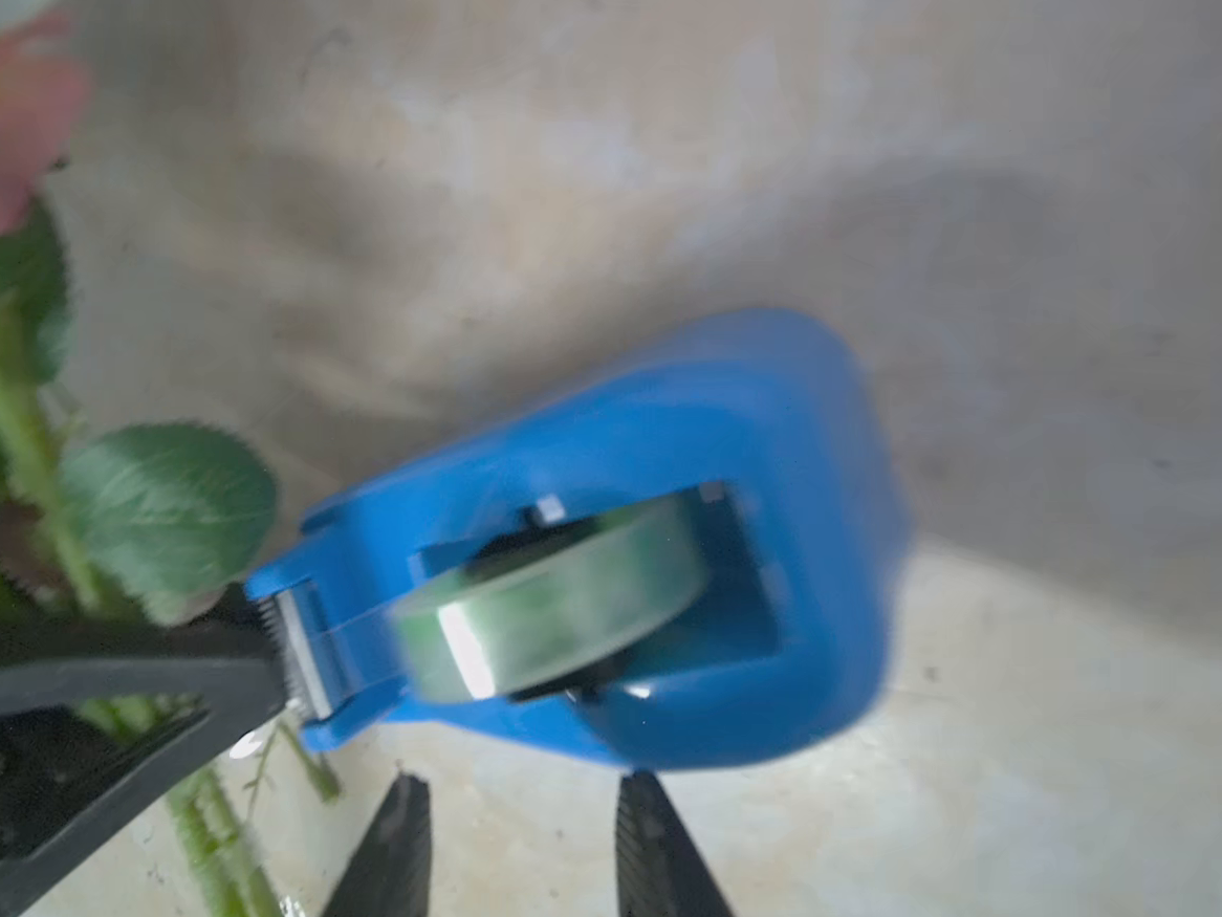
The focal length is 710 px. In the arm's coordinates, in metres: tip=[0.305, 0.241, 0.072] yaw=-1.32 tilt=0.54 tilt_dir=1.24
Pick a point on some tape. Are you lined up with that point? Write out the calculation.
Tape: at (558, 612)
Where the gripper would land: (568, 721)
Error right in the picture ≈ 0.002 m
Error up in the picture ≈ 0.021 m
Picture right, in the arm's axes = (cos(yaw), sin(yaw)) = (cos(-1.32), sin(-1.32)) = (0.248, -0.969)
Picture up, in the arm's axes = (-sin(yaw), cos(yaw)) = (0.969, 0.248)
Move = error right × picture right + error up × picture up = 0.002 × (0.248, -0.969) + 0.021 × (0.969, 0.248) = (0.021, 0.003) m
New position = tip + move = (0.305, 0.241) + (0.021, 0.003) = (0.326, 0.244) m
Length of the move = √(0.021² + 0.003²) = 0.021 m
Lined up (within 0.02 m)? 0.021 ≥ 0.02, so no
